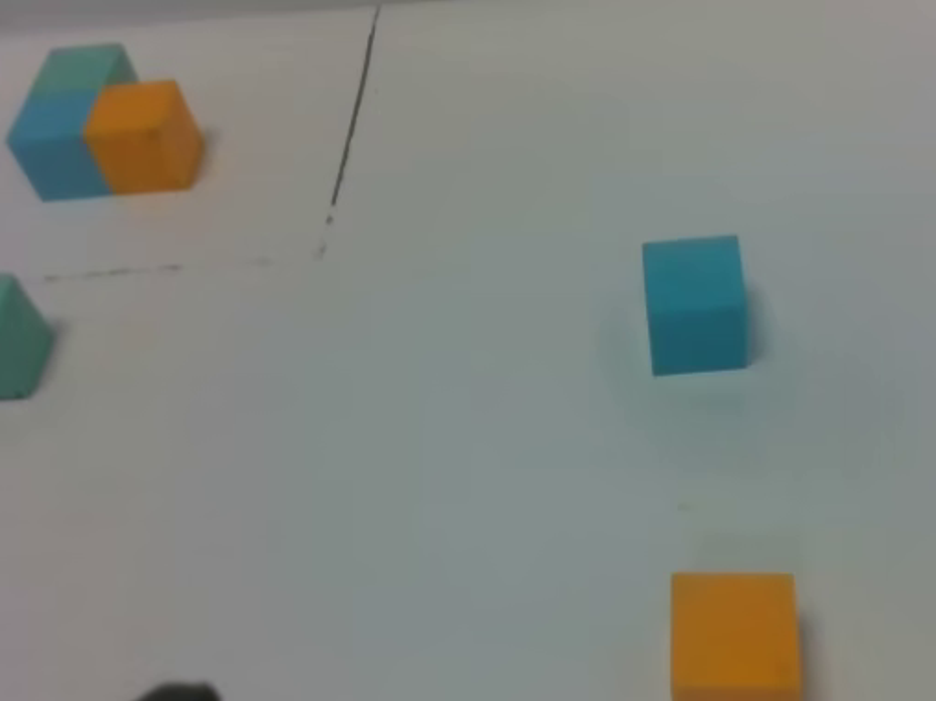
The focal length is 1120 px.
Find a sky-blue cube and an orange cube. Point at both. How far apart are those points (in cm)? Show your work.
Sky-blue cube: at (695, 303), depth ~ 44.3 cm
Orange cube: at (735, 650), depth ~ 34.7 cm
Offset in the image plane ~ 11.9 cm
Depth offset = 44.3 - 34.7 = 9.6 cm
Total distance = sqrt(offset in the image plane**2 + depth offset**2) = sqrt(11.9**2 + 9.6**2) = 15.3 cm
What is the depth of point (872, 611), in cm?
39.3
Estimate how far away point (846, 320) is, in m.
0.48
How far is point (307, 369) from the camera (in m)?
0.48
